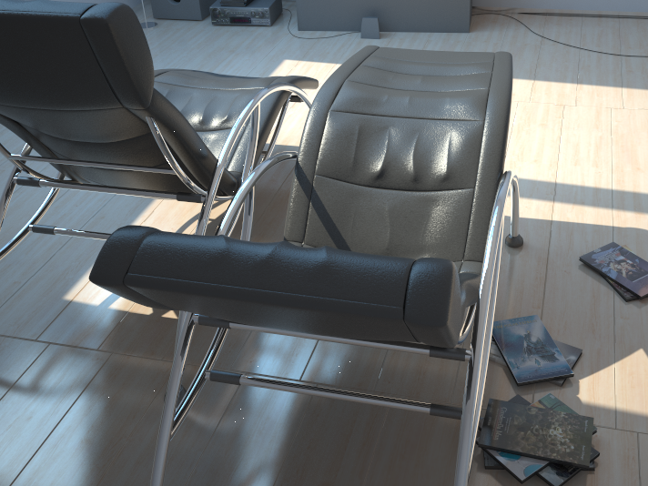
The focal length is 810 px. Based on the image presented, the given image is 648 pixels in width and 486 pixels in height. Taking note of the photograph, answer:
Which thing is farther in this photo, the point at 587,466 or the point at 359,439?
the point at 359,439

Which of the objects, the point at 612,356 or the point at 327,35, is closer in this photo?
the point at 612,356

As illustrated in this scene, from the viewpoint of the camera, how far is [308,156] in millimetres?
2795

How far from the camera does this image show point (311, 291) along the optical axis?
5.09 ft

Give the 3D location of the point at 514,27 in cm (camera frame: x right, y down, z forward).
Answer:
(132, -149, 548)

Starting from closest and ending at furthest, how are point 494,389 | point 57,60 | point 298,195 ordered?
point 57,60, point 494,389, point 298,195

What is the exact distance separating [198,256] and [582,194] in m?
2.39

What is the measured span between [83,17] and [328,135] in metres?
1.00

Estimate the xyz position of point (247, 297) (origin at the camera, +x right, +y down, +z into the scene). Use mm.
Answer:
(-148, 104, 1579)

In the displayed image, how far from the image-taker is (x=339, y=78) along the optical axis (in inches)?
118

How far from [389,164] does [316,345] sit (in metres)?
0.68

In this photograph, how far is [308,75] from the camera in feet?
16.3

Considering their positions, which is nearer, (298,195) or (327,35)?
(298,195)

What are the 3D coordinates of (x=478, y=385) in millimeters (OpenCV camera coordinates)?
(373, 343, 1953)

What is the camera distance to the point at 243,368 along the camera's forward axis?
2.77 m

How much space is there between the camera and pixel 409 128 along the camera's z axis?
2.79m

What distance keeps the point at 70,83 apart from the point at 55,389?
3.48 ft

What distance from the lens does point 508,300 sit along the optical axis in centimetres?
296

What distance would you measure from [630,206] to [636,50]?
1979 mm

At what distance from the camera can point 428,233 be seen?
264 centimetres

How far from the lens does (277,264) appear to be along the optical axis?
1.60 m

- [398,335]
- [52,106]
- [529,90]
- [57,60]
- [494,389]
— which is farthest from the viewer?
[529,90]

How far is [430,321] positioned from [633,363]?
1.45 metres
